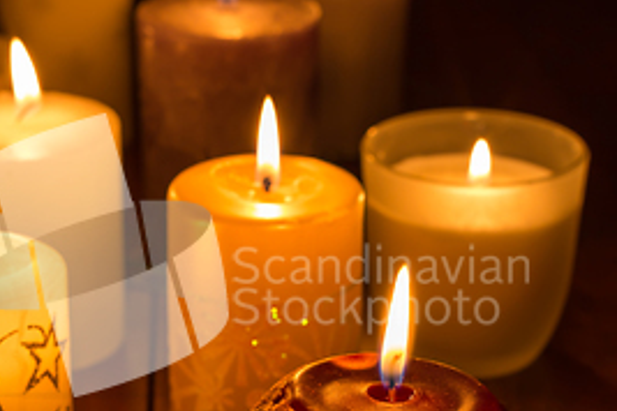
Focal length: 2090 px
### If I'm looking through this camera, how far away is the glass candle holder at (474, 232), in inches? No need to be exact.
32 in

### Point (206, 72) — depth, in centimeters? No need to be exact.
92 cm

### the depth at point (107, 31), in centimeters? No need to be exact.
103 cm

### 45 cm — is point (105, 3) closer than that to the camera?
No

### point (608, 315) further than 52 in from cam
No

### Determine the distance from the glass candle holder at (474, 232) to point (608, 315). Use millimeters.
99 mm

